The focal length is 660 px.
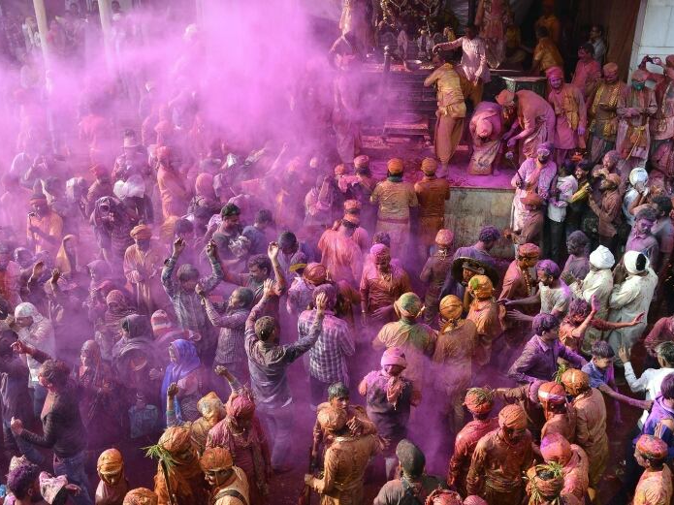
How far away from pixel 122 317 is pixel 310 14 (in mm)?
8403

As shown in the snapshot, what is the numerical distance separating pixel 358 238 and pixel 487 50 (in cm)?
619

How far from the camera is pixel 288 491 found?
5307 millimetres

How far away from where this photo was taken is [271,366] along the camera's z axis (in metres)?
4.91

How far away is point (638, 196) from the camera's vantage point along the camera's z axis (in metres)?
7.50

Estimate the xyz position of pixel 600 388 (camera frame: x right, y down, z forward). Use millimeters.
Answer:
(1978, 1018, 4977)

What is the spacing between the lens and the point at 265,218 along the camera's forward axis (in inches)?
265

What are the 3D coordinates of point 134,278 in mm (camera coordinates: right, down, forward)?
(-1895, 245, 6135)

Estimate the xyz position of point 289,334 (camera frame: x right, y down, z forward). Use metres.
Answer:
(-0.45, 0.78, 6.25)

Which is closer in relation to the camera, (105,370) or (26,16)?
(105,370)

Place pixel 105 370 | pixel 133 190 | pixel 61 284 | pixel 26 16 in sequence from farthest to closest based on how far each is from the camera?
pixel 26 16 → pixel 133 190 → pixel 61 284 → pixel 105 370

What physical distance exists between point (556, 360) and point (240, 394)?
2386 mm

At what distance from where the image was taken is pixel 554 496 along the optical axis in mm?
3550

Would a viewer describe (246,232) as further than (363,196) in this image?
No

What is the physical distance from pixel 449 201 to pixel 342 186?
1.93 metres

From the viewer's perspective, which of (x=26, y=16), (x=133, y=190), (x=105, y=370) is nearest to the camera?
(x=105, y=370)

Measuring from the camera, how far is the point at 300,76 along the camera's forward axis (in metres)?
9.74

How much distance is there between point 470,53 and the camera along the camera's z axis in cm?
941

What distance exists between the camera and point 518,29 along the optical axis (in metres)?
12.2

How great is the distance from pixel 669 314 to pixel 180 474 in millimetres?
5757

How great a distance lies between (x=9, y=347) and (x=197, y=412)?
1.60 meters

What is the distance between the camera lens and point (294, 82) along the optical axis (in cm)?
980

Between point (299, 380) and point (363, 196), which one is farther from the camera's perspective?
point (363, 196)
